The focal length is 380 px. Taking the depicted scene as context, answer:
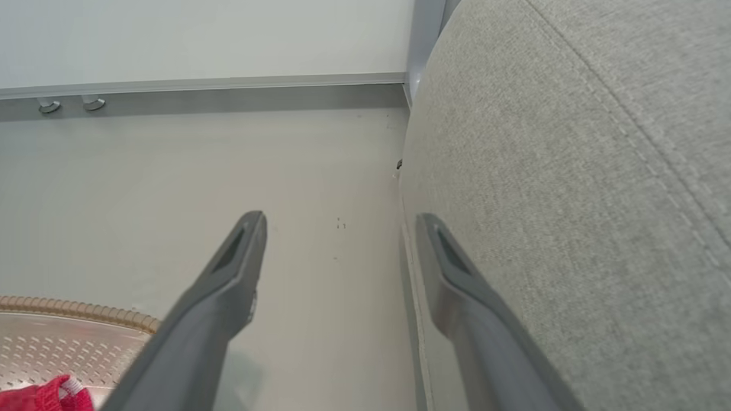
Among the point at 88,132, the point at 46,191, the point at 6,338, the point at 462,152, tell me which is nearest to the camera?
the point at 462,152

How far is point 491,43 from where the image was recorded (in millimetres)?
206

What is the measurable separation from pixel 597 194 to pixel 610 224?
0.038 ft

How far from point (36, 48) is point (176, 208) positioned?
1.073ft

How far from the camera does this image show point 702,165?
0.111 metres

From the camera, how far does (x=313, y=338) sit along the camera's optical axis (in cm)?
38.6

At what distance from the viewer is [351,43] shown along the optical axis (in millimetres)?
535

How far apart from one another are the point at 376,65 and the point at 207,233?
0.350 metres

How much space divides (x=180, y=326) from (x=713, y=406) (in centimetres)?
12.0

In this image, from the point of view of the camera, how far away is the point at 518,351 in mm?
71

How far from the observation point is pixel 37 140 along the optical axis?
555 millimetres

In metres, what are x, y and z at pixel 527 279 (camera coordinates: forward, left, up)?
(0.144, -0.059, -0.027)

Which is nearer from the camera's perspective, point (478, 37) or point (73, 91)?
point (478, 37)

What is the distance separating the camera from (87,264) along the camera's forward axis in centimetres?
42.4

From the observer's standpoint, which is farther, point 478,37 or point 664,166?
point 478,37

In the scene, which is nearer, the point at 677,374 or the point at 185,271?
the point at 677,374

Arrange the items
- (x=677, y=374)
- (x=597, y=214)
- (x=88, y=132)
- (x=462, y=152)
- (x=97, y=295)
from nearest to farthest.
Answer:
1. (x=677, y=374)
2. (x=597, y=214)
3. (x=462, y=152)
4. (x=97, y=295)
5. (x=88, y=132)

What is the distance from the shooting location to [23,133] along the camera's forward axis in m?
0.566

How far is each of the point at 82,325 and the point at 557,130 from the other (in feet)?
1.040

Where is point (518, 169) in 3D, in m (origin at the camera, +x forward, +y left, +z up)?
(0.161, -0.063, 0.015)

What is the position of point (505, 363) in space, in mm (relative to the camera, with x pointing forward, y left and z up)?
(70, -25, -28)

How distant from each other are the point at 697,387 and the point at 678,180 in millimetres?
56

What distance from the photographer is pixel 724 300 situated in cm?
9.6
